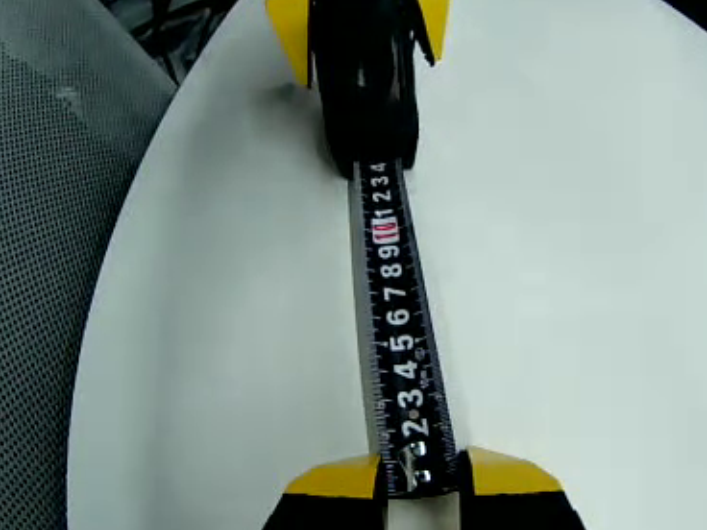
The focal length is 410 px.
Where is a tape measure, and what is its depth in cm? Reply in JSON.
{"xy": [406, 392], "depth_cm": 12.9}
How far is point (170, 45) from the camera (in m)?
1.156
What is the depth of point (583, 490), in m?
0.114
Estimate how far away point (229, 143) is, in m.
0.226
